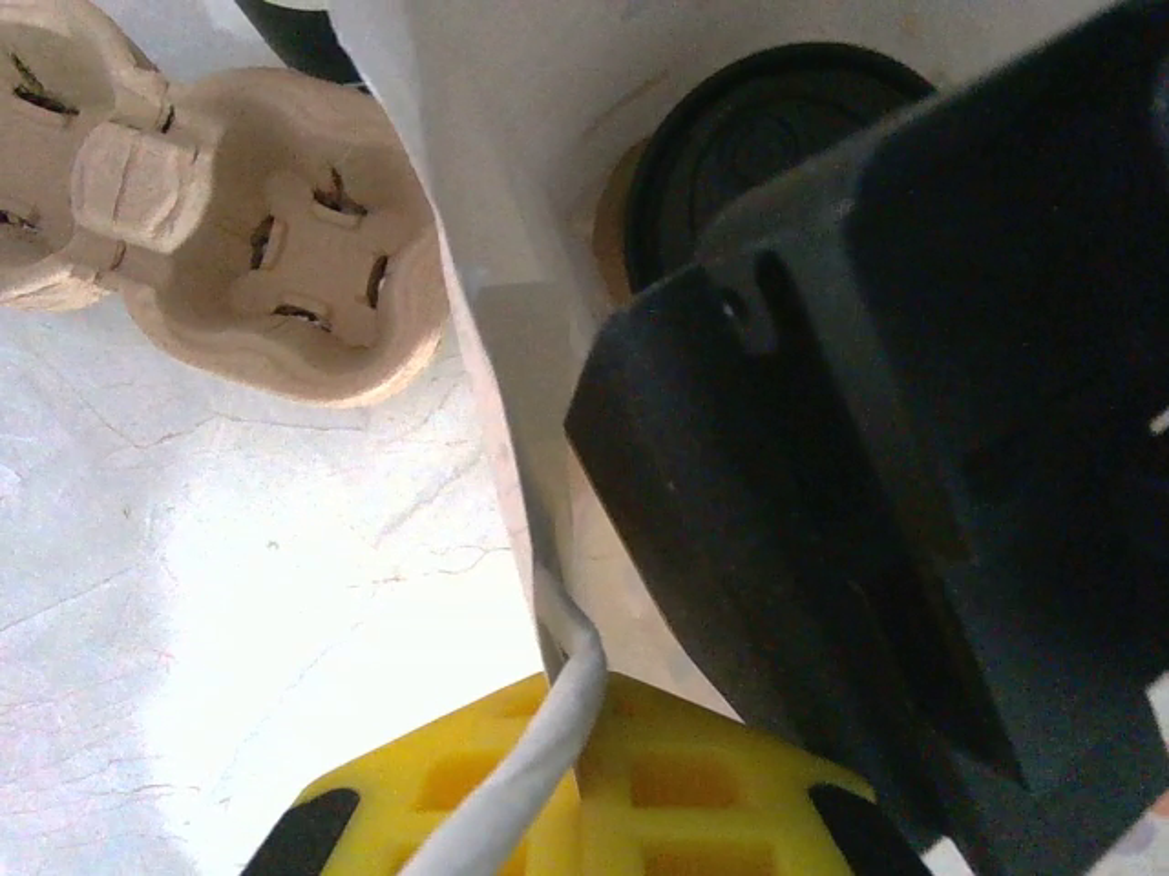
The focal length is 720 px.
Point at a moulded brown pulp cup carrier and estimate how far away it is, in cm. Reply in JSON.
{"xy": [249, 208], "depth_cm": 25.6}
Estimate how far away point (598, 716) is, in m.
0.075
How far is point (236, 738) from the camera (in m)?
0.307
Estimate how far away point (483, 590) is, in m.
0.319
